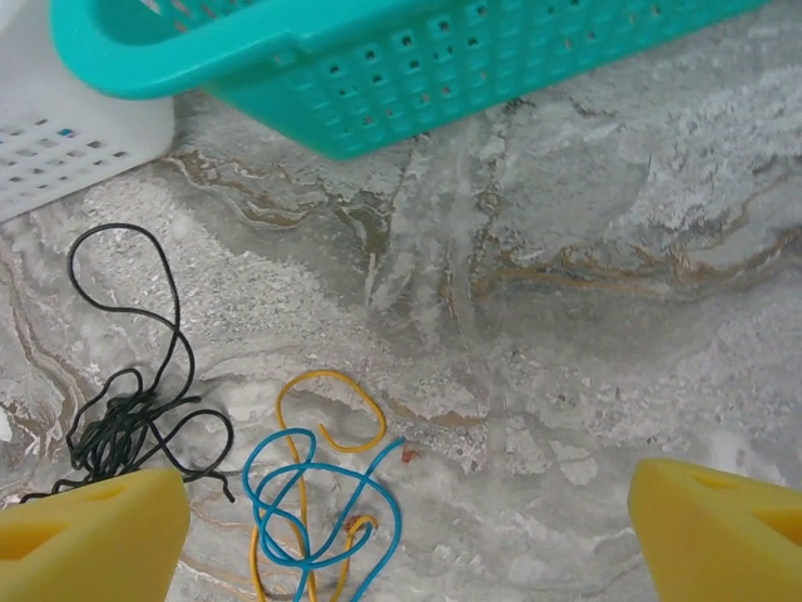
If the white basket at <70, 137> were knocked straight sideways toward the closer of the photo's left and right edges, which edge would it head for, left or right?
left

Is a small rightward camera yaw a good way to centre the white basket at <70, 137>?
no

